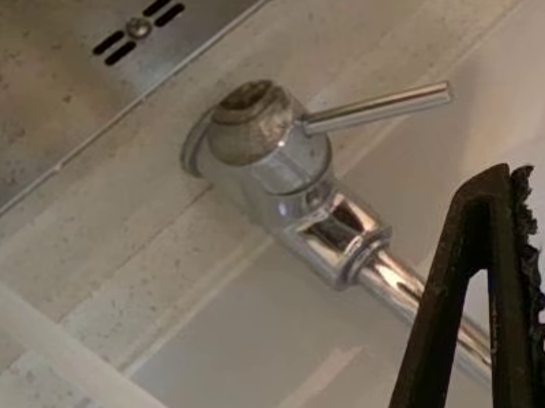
### depth from camera for the spot at pixel [93, 12]
a: 218 mm b: 148 mm c: 321 mm d: 473 mm
d

### depth from camera for the spot at pixel [331, 346]
a: 246 mm b: 957 mm c: 485 mm d: 1888 mm
c

### depth from camera for the spot at pixel [185, 128]
a: 726 mm b: 1130 mm c: 466 mm
c

### depth from camera for the spot at pixel [131, 265]
a: 87 mm b: 281 mm c: 156 mm d: 504 mm
d

### depth from camera for the spot at pixel [312, 147]
a: 421 mm b: 216 mm c: 821 mm d: 1600 mm
a

### depth from camera for the spot at pixel [376, 366]
a: 479 mm b: 857 mm
a

### Please report the distance between the lens and the spot at pixel [36, 178].
a: 44 mm b: 204 mm c: 94 mm d: 441 mm
d

### Distance, the spot at pixel [331, 346] to the spot at pixel [36, 178]?
a: 171 mm b: 298 mm
a

